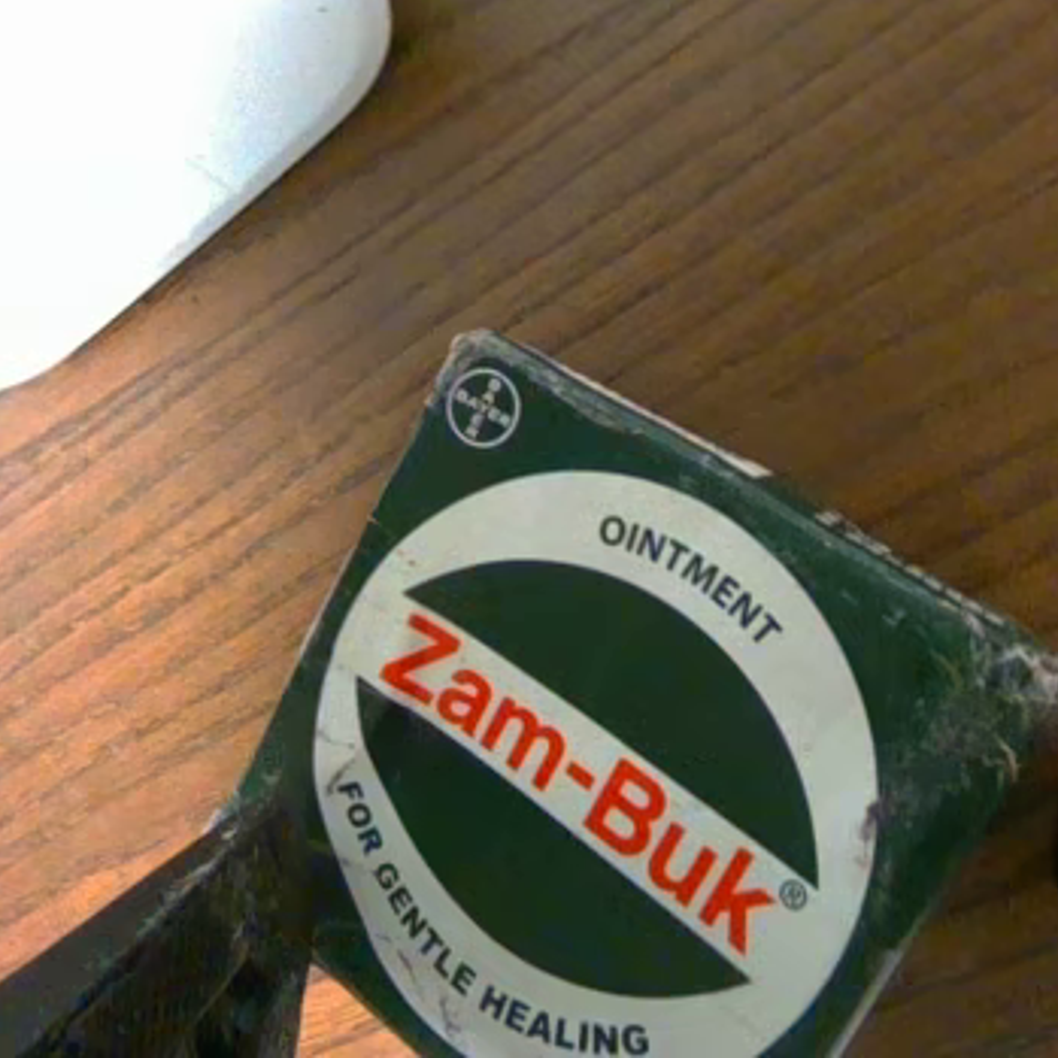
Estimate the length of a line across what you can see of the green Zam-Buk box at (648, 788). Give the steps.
Physical size ≈ 6.3 cm
Opposite edges: (318, 621), (916, 924)
Size in the image = √((916 - 318)² + (924 - 621)²) = 670 px
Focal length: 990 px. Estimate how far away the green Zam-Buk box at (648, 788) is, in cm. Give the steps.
Depth = focal length · physical size / size in the image = 990 · 6.3 / 670 = 9.3 cm
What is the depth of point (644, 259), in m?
0.117
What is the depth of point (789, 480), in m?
0.110
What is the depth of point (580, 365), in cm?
11.8
